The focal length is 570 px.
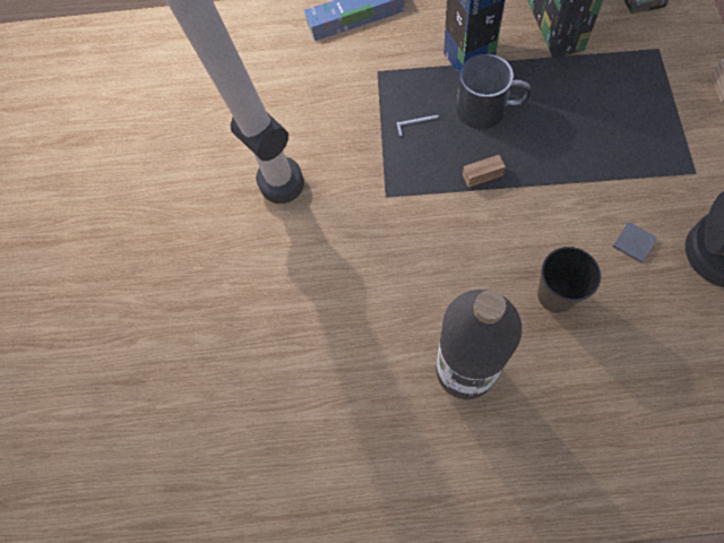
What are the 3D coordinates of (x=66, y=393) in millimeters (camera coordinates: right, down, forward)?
(-446, 184, 888)

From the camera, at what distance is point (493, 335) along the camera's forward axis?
0.58m

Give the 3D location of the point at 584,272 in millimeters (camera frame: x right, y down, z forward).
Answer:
(326, 1, 822)

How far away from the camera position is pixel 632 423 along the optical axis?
0.79m

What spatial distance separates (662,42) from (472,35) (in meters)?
0.38

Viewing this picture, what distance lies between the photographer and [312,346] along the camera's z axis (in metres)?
0.88

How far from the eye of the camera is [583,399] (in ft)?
2.66

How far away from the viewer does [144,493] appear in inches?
32.40

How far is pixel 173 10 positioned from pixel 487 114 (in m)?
0.54

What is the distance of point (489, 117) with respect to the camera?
961mm

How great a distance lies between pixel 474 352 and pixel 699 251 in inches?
18.61

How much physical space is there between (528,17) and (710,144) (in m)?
0.41

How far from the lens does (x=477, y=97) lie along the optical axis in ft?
3.01

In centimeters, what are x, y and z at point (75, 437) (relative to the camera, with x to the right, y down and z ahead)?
(-42.0, 24.4, 86.2)

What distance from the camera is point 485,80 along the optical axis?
39.22 inches

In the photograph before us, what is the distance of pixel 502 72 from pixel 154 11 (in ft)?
2.32

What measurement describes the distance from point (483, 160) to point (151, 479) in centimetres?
70.2

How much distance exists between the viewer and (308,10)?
1.08 m
